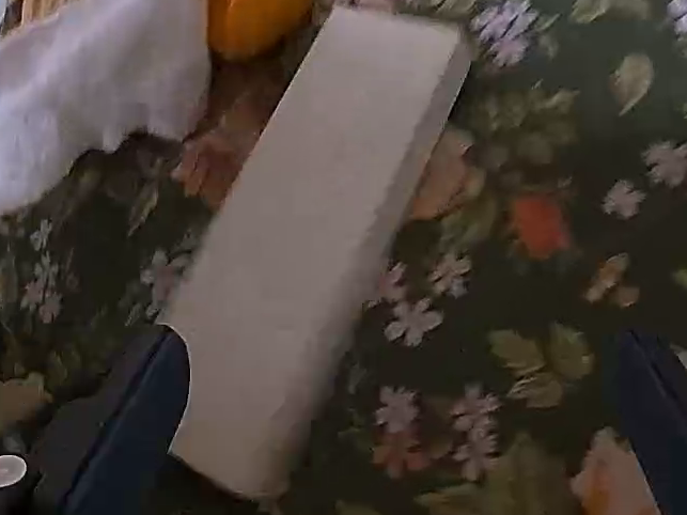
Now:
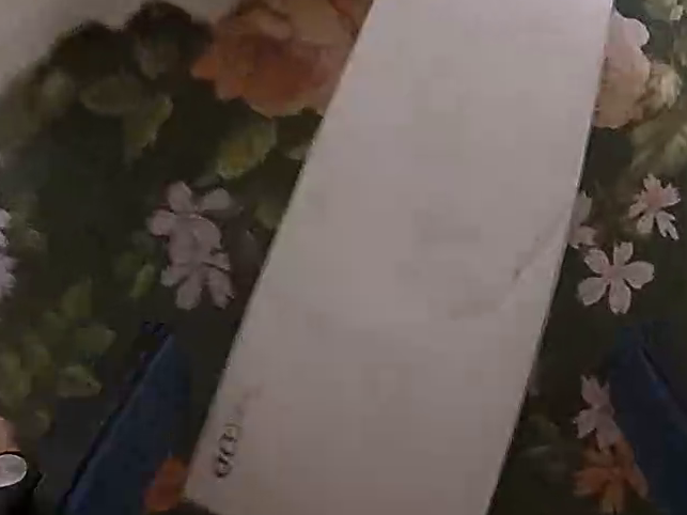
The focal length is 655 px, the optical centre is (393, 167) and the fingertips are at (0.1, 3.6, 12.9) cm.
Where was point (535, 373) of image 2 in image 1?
[342, 383]
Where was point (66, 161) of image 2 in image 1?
[92, 233]
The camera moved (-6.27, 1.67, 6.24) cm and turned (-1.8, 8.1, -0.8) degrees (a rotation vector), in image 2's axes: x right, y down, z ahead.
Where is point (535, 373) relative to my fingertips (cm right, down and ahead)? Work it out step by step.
Same point in image 1: (342, 383)
Lens distortion: small
Without the rotation = (342, 383) rotated by (1.8, -8.1, 0.8) degrees = (245, 363)
Disparity in x = 245 - 535 = -290 px
Pixels from centre = 245 - 393 = -148 px
Depth = (focal length * move right - pixels from centre * move ahead) / disparity = (655 * (-6.27) - (-148) * 6.24) / (-290) = (-4106.85 - (-923.52)) / (-290) = -3183.33 / (-290) = 11.0 cm
Right of the camera ~ 2.5 cm
Down from the camera ~ 3.6 cm
From the fingertips = (right, down, depth) - fingertips = (2.5, 3.6, 11.0) - (0.1, 3.6, 12.9) = (2.4, 0.0, -1.9) cm
Is that point where the fingertips would close? maybe
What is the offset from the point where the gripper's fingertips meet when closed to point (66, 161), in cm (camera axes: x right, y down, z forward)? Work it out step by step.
Same point in image 1: (92, 233)
Lens distortion: too large to triangulate
Estimated depth ~ 14.3 cm
Right of the camera ~ -7.8 cm
Down from the camera ~ -0.1 cm
From the fingertips = (right, down, depth) - fingertips = (-7.8, -0.1, 14.3) - (0.1, 3.6, 12.9) = (-7.9, -3.7, 1.4) cm
Is that point where the fingertips would close? no
